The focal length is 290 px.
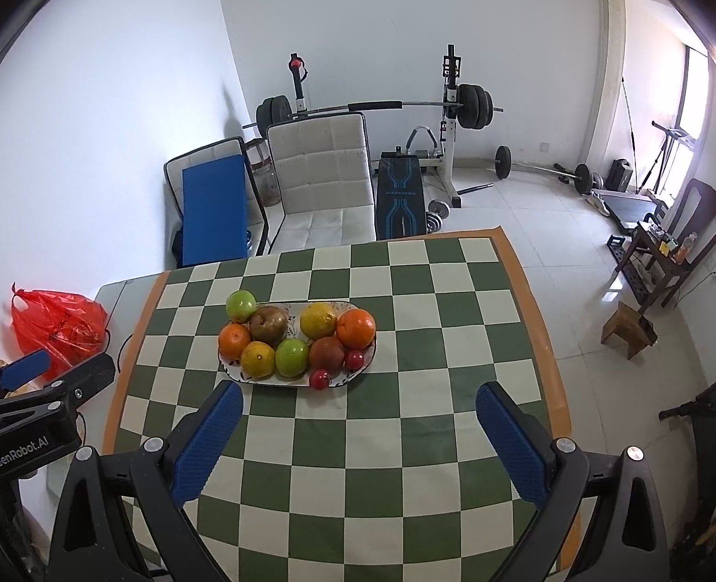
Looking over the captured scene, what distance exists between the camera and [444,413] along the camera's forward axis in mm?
388

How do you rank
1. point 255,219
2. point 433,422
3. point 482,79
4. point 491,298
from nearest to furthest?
point 433,422 → point 491,298 → point 255,219 → point 482,79

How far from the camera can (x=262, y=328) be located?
440 millimetres

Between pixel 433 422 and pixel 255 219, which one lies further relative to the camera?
pixel 255 219

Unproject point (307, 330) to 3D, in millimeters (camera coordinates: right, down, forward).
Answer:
(-80, 63, 446)

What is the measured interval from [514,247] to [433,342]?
4.753 feet

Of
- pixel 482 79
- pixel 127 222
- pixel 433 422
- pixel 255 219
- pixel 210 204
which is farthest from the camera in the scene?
pixel 482 79

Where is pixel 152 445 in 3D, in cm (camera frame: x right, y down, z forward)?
(-6.2, 4.6, 6.1)

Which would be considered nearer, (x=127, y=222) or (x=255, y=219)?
(x=127, y=222)

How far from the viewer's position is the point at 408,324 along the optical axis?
49.0 cm

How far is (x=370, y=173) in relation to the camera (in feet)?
3.684

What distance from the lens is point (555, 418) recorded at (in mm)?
346

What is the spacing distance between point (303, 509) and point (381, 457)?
138mm

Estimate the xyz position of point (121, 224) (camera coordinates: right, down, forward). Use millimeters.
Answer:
(-877, -259, 777)

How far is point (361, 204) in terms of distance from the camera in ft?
3.984

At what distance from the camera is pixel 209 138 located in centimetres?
136.2

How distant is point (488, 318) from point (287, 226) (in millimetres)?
952

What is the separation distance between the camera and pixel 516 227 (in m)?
1.704

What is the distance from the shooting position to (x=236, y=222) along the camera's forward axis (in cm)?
103.5

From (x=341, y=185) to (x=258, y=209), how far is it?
15.23 inches

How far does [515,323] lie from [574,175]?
2535 mm

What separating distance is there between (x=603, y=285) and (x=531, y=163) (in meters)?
1.391

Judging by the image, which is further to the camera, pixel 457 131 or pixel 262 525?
pixel 457 131
